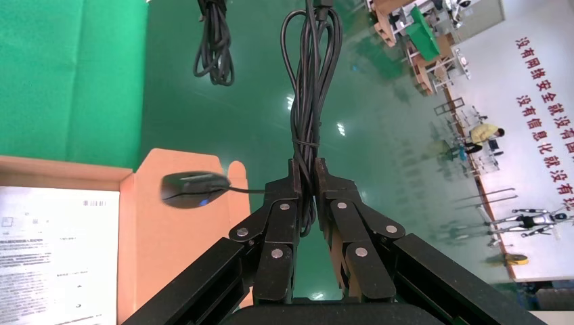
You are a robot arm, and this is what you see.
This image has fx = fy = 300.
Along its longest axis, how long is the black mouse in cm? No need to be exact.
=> 12 centimeters
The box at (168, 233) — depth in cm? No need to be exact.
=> 47 centimeters
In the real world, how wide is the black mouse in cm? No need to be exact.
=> 6 centimeters
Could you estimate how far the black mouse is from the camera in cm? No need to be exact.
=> 52 centimeters
